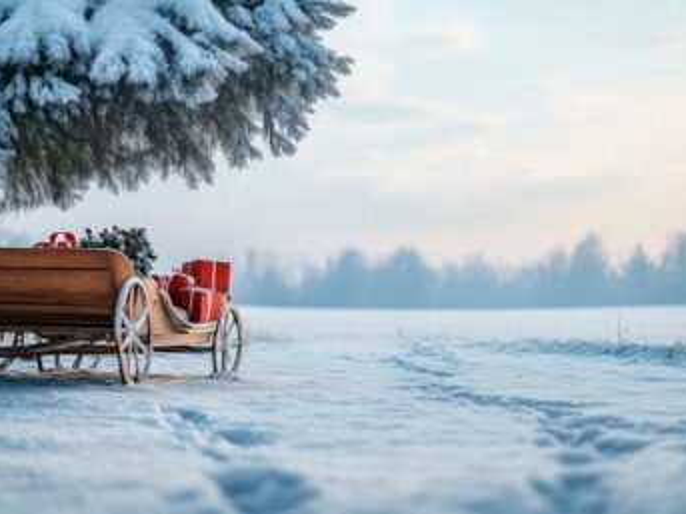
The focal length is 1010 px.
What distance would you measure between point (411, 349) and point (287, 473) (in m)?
11.4

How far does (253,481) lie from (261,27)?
5.67 meters

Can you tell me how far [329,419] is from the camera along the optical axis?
524 cm

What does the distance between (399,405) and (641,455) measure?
2.24 m

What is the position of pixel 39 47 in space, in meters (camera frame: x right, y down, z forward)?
(-2.26, -1.56, 7.47)

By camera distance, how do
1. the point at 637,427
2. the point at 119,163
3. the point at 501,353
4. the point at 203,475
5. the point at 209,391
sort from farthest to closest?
the point at 501,353 > the point at 119,163 > the point at 209,391 > the point at 637,427 > the point at 203,475

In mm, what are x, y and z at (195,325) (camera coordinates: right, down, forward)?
(-1216, 559, 8260)

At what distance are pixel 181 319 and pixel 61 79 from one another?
2078 millimetres

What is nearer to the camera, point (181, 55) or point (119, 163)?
point (181, 55)

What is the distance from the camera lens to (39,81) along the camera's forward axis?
7637mm

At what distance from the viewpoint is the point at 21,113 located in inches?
310

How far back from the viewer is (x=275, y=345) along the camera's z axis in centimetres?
1715

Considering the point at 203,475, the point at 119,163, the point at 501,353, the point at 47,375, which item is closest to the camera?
the point at 203,475

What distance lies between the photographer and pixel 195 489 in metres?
3.34

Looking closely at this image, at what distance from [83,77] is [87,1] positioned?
0.77 m

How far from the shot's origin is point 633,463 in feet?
12.3

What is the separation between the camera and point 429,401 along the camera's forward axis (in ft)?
20.8

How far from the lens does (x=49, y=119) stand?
8378 millimetres

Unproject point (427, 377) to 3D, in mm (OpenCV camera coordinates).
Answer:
(741, 1059, 8887)

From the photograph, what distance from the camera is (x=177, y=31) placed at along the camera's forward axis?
7.84 m

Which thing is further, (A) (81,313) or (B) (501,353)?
(B) (501,353)

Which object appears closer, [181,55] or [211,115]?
[181,55]

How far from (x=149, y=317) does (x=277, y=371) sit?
267cm
